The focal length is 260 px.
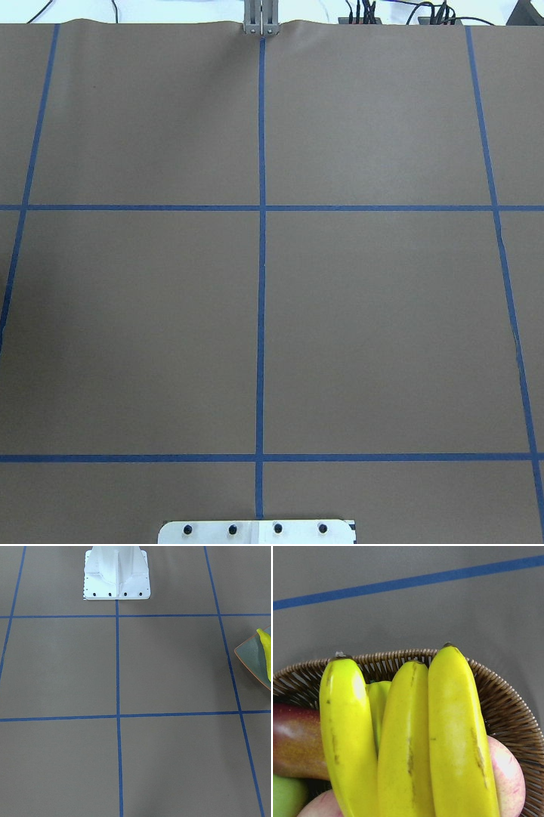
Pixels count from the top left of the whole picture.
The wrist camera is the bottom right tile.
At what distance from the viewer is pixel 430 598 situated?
0.879 ft

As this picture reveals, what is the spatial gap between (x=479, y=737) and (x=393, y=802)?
7.1cm

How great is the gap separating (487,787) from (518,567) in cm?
20.9

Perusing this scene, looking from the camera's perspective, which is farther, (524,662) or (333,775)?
(524,662)

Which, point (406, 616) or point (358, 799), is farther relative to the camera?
point (406, 616)

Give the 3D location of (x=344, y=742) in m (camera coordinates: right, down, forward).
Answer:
(-0.045, 0.042, 0.186)

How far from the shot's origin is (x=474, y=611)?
260mm

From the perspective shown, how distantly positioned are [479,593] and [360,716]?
16.9cm

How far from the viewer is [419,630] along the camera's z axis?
272 millimetres

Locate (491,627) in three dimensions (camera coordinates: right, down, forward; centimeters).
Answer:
(8.3, -5.4, 25.8)

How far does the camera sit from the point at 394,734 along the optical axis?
0.602 feet

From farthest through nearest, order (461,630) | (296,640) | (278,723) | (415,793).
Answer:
(296,640) > (461,630) > (278,723) > (415,793)

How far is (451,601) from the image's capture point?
26.4 cm

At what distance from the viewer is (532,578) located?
247mm

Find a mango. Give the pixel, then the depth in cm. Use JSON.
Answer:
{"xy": [280, 737], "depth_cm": 23.3}

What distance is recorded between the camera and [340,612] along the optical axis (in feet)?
0.95

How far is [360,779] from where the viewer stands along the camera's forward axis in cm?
18.6

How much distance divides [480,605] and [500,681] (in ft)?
0.29
